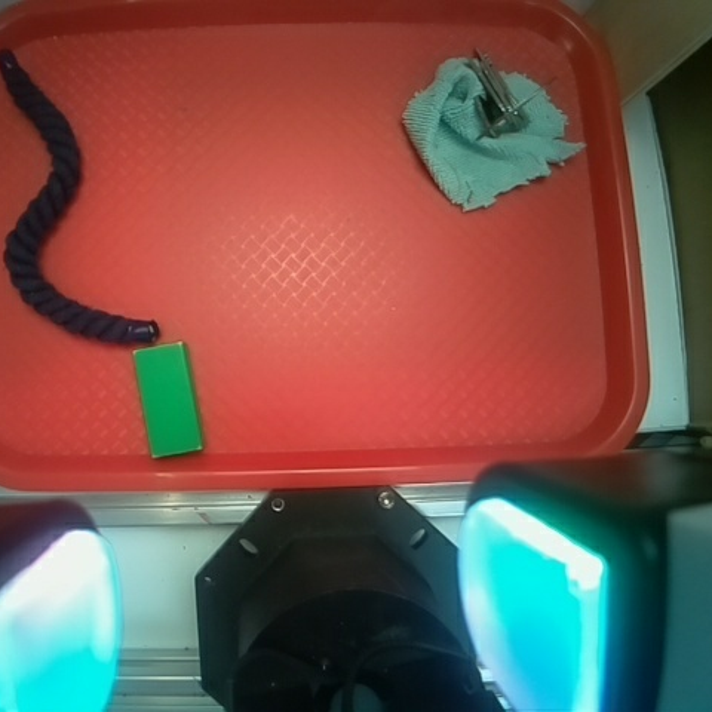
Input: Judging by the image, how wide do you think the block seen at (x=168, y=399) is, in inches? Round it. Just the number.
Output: 1
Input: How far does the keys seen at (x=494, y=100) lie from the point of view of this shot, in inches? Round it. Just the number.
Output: 11
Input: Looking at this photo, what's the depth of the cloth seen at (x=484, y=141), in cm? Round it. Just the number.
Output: 28
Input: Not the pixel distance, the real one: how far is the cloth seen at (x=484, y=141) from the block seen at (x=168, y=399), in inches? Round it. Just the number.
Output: 9
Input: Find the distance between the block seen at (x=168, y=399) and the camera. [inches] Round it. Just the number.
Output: 11
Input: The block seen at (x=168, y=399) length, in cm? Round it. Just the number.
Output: 6
